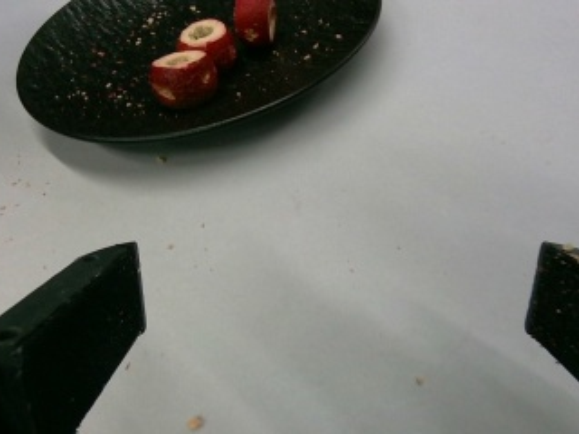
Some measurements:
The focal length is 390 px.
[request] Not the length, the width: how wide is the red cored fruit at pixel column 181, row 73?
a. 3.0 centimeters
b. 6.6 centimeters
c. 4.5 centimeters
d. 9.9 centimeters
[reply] a. 3.0 centimeters
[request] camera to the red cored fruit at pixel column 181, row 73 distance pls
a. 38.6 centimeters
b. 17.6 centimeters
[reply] b. 17.6 centimeters
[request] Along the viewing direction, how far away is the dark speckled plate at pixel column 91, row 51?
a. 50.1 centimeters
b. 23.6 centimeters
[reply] b. 23.6 centimeters
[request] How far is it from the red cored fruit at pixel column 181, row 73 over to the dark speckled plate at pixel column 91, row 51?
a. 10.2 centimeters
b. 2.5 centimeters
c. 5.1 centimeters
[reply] a. 10.2 centimeters
